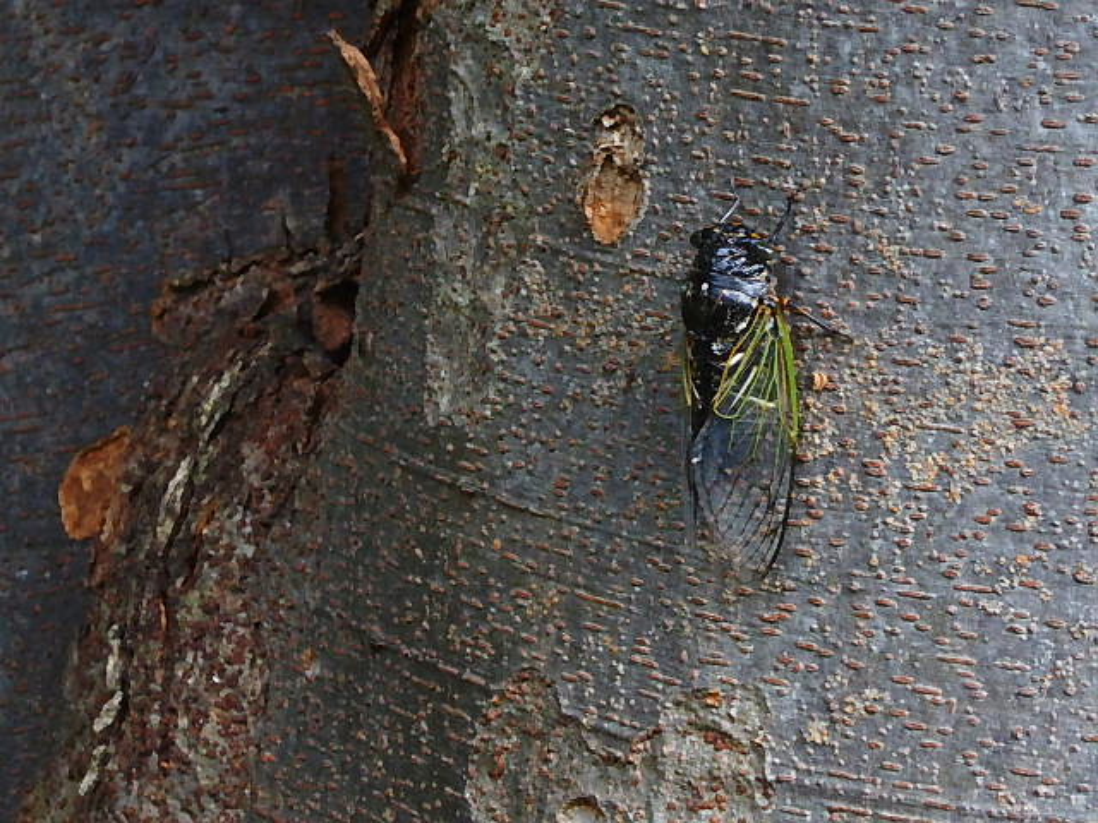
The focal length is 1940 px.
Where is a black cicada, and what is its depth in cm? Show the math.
Pixel: (738, 396)
Opposite edges: (731, 211), (742, 568)
Span in pixels = √((742 − 731)² + (568 − 211)²) = 357 px
Real span ≈ 5.2 cm
Distance from the camera = focal length × real span / span in pixels = 1940 × 5.2 / 357 = 28.3 cm
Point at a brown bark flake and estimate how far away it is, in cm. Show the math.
Pixel: (615, 175)
Opposite edges: (609, 244), (621, 105)
Span in pixels = √((621 − 609)² + (244 − 105)²) = 140 px
Real span ≈ 2.0 cm
Distance from the camera = focal length × real span / span in pixels = 1940 × 2.0 / 140 = 27.7 cm
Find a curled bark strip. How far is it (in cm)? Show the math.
Pixel: (371, 93)
Opposite edges: (335, 30), (407, 168)
Span in pixels = √((407 − 335)² + (168 − 30)²) = 156 px
Real span ≈ 2.5 cm
Distance from the camera = focal length × real span / span in pixels = 1940 × 2.5 / 156 = 31.1 cm
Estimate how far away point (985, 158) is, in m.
0.27
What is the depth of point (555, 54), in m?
0.29
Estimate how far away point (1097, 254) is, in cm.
27.2
